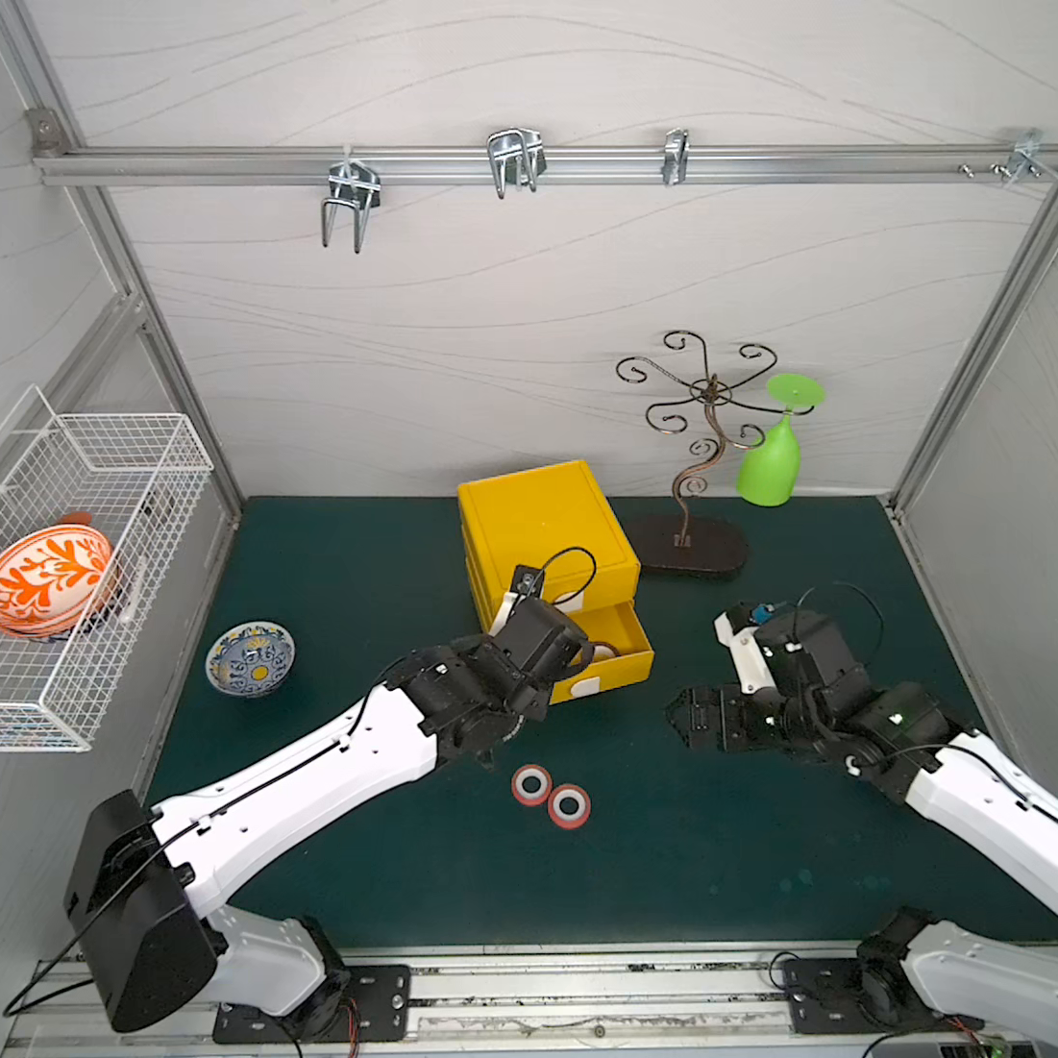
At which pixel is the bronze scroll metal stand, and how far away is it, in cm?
(678, 541), 115.4 cm
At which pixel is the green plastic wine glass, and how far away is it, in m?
(769, 460), 0.966 m
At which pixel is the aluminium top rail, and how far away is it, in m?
(963, 163), 0.804 m
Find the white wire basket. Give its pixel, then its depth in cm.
(21, 609), 65.8 cm
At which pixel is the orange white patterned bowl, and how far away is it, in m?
(46, 581), 0.684 m
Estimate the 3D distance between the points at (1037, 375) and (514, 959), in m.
0.999
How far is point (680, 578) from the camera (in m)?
1.148
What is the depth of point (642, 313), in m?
1.004
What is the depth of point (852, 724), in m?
0.558
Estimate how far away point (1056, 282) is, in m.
0.916
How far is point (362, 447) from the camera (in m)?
1.167
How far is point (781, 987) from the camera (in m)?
0.753
